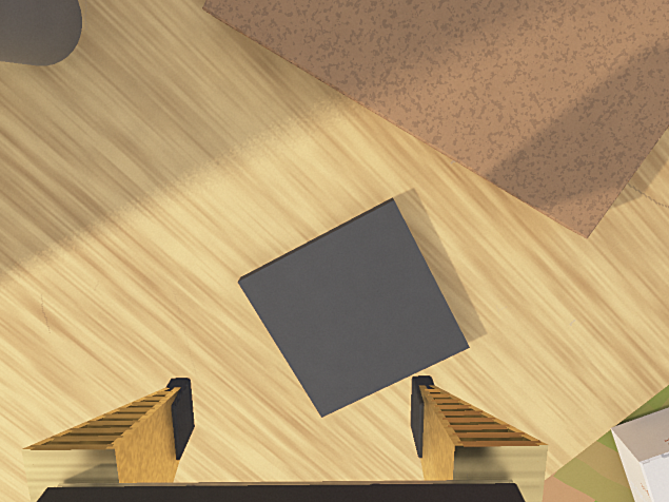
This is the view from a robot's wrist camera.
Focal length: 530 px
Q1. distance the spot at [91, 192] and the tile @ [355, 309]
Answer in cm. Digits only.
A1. 12.6

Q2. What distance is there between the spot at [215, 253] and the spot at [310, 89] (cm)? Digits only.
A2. 8.2

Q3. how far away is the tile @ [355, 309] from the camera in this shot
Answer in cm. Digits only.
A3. 23.4

